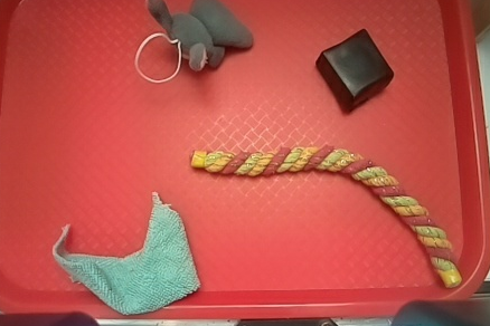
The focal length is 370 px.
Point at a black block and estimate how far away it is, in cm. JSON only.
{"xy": [355, 67], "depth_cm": 29.2}
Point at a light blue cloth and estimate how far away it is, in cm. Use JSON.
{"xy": [131, 262], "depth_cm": 29.0}
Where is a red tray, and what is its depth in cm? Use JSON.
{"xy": [229, 299], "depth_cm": 29.2}
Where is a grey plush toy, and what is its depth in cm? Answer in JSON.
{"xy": [197, 34], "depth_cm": 28.7}
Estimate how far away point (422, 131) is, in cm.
30.9
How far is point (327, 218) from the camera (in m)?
0.30
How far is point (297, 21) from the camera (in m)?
0.32
